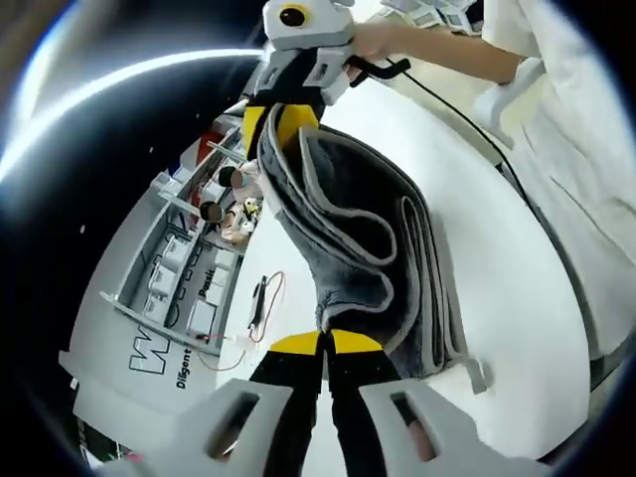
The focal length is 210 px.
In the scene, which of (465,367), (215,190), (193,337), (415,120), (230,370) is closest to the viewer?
(465,367)

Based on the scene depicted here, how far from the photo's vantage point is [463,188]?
0.180m

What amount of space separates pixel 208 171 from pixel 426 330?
3811mm

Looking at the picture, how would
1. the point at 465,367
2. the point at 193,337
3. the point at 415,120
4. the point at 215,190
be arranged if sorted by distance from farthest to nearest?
the point at 215,190 > the point at 193,337 > the point at 415,120 > the point at 465,367

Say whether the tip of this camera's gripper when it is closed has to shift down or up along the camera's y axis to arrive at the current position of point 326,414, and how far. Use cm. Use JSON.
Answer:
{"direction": "down", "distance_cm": 16.9}

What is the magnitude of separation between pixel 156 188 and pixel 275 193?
10.148ft

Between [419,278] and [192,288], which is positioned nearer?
[419,278]

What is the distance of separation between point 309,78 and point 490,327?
9.54 inches

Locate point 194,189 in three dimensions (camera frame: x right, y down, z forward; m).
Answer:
(-2.032, -0.782, 2.836)

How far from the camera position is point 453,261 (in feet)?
0.540

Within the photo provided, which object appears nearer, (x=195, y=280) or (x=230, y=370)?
(x=230, y=370)

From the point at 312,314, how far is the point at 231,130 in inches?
184.19

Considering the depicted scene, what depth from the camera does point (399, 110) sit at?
1.185 ft

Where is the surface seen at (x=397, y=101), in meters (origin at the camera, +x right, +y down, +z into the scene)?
(0.172, -0.310, 0.383)

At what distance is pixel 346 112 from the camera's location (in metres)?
0.719

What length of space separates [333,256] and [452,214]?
5.51 inches

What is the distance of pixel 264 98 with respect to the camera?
0.491 ft

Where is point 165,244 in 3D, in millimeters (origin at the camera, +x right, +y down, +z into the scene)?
(-2154, 88, 2307)

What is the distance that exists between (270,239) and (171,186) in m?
2.523

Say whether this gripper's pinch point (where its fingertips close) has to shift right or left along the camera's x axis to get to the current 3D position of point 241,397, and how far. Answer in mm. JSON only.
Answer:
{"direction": "left", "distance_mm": 22}

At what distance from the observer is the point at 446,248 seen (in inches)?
6.94

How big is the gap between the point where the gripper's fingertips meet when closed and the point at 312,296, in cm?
23.8

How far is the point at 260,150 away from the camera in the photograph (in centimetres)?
14.0

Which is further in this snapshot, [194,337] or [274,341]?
[194,337]

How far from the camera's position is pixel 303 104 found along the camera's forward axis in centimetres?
13.5

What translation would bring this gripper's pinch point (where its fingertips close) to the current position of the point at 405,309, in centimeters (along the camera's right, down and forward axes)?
(6.5, 0.2, 1.8)

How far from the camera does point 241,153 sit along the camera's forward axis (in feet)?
10.901
